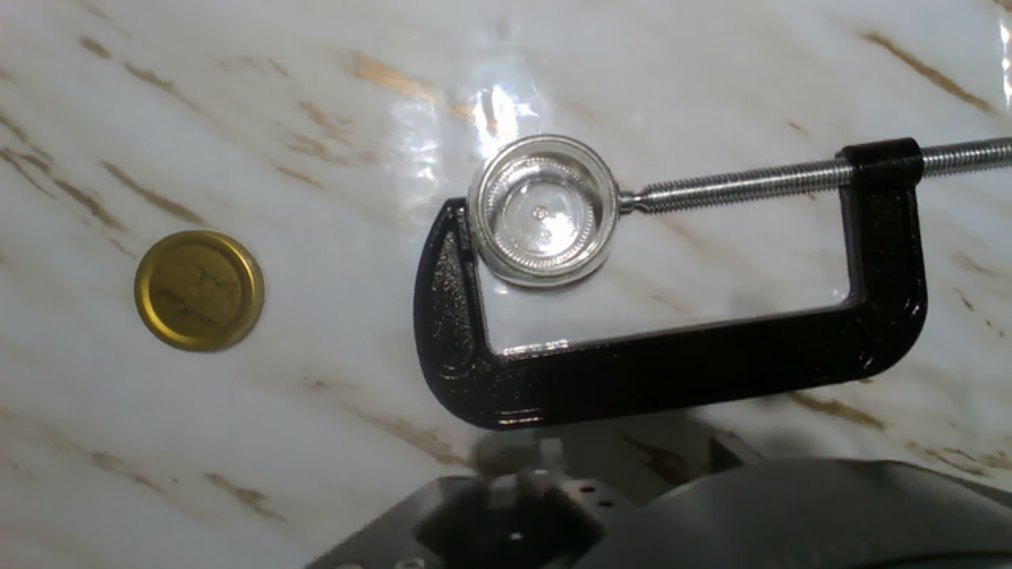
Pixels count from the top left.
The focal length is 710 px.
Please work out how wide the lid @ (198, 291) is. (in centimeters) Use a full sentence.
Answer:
The real width of the lid @ (198, 291) is roughly 7.5 cm.
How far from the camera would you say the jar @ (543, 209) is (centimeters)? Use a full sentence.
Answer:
In camera coordinates, the jar @ (543, 209) has a depth of 42.5 cm.
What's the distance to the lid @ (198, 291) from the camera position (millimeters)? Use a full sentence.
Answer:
The estimated depth of the lid @ (198, 291) from the camera is 418 mm.
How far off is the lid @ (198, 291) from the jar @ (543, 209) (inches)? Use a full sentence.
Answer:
The segment joining the jar @ (543, 209) and the lid @ (198, 291) has a length of 8.2 in.
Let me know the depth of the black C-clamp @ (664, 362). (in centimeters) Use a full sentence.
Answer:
The distance from the camera to the black C-clamp @ (664, 362) is 42.1 cm.
